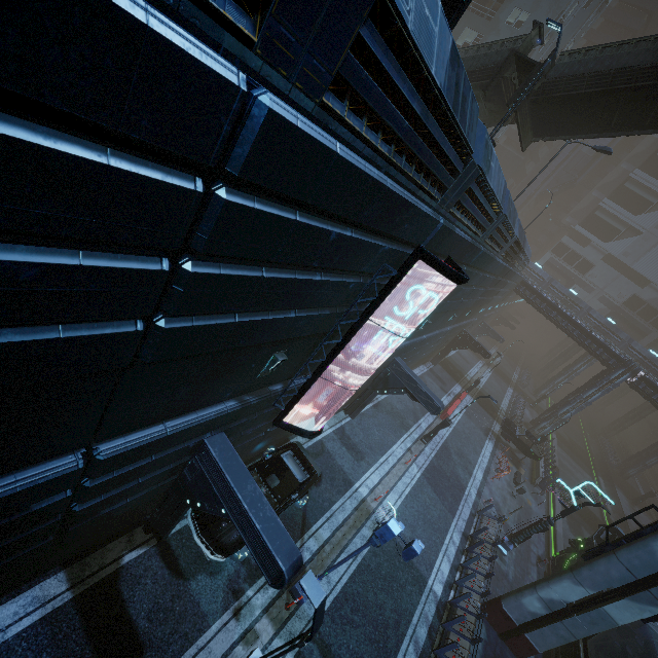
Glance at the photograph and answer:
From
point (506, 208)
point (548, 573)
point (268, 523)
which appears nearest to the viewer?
point (268, 523)

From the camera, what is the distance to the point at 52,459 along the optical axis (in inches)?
203

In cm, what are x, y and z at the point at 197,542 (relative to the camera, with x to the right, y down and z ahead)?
(-388, 632, 975)

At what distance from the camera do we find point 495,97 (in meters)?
15.6

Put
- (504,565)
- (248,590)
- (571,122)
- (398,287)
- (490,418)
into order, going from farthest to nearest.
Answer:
(490,418) → (504,565) → (571,122) → (248,590) → (398,287)

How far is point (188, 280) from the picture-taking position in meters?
3.87

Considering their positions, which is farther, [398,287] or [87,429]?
[398,287]

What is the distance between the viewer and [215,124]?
9.10ft

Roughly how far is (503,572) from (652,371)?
131ft

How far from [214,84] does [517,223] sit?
19517mm

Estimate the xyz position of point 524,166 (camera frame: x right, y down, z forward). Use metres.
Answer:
(33.64, -27.99, 56.50)

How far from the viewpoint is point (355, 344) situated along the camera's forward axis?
38.1 ft

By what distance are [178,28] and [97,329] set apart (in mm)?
2870

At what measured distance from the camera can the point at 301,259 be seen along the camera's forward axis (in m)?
5.10

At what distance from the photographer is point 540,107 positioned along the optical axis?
14.3 metres

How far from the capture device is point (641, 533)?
11961 mm

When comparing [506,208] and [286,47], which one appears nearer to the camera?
[286,47]

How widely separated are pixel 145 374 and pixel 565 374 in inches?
2198

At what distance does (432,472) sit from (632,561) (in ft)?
33.0

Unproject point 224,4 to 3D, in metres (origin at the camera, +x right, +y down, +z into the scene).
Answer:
(-0.83, -2.57, 2.60)

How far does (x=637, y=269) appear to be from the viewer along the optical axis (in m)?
60.3

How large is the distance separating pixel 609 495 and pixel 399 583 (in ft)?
132

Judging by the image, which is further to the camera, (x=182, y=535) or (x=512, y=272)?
(x=512, y=272)
